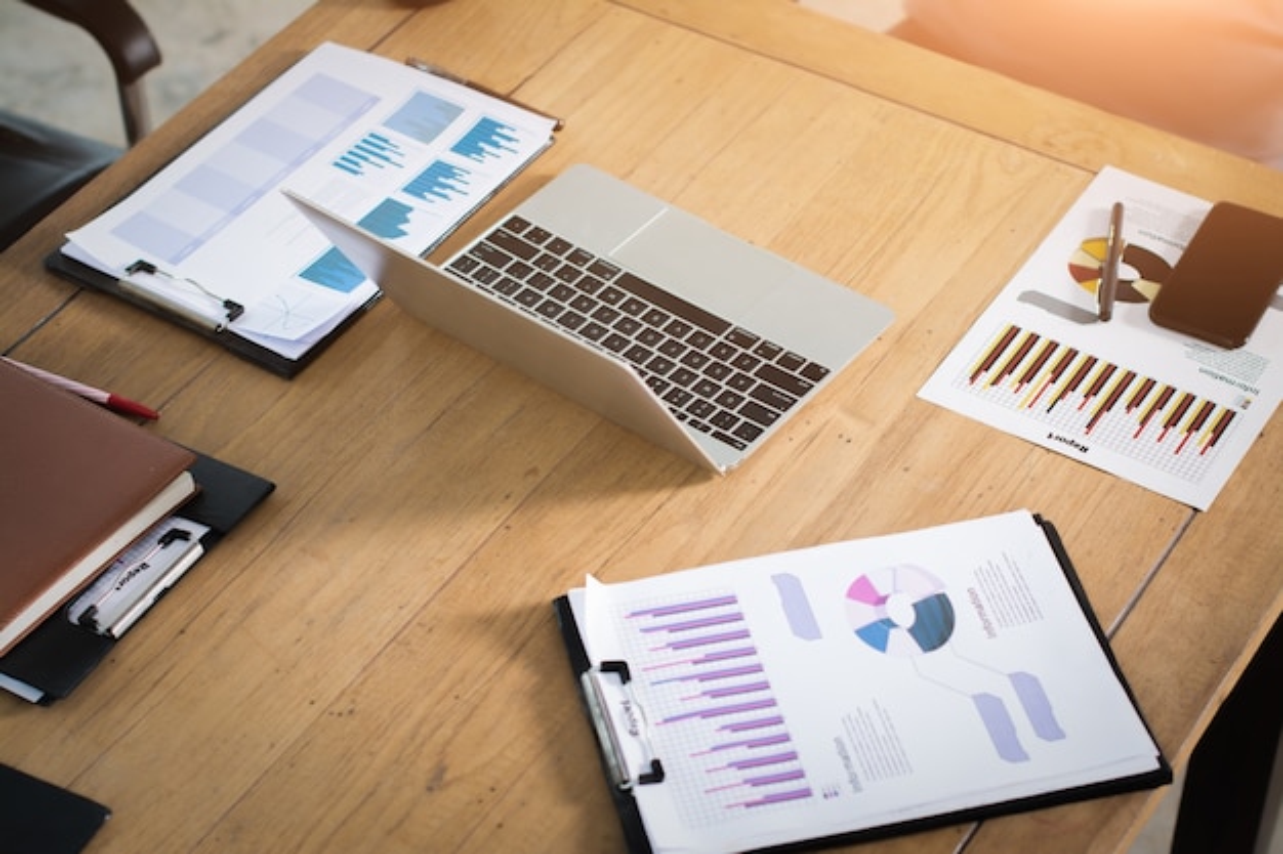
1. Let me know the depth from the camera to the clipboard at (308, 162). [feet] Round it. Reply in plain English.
Depth: 6 ft.
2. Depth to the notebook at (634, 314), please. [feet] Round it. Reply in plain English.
It's about 5 ft away.
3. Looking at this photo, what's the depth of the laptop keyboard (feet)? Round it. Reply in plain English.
About 5 ft from the camera.
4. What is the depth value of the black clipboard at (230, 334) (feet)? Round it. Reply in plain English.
Depth: 5 ft.
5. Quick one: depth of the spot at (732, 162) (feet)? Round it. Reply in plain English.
6 ft.
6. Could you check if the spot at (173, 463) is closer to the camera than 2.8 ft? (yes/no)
No
